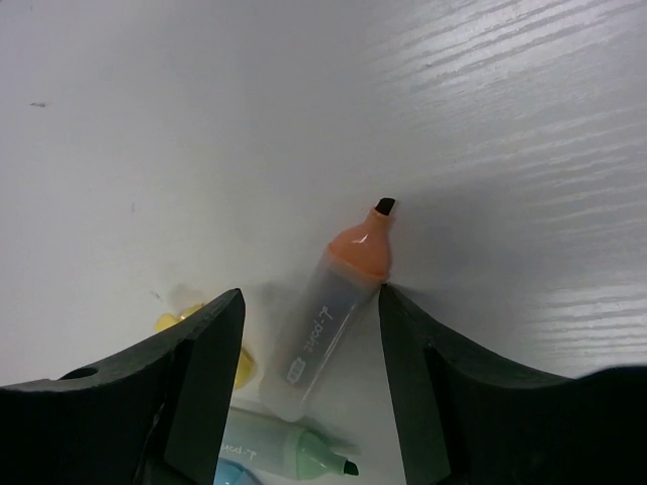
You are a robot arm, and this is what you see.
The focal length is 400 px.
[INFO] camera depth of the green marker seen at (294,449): 172 mm
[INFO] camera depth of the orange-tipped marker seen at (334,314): 157 mm
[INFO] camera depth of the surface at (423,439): 87 mm
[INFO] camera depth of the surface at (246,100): 152 mm
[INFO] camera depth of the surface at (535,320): 137 mm
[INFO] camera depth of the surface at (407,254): 146 mm
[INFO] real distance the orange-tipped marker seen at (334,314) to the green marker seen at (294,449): 65 mm
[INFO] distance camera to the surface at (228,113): 156 mm
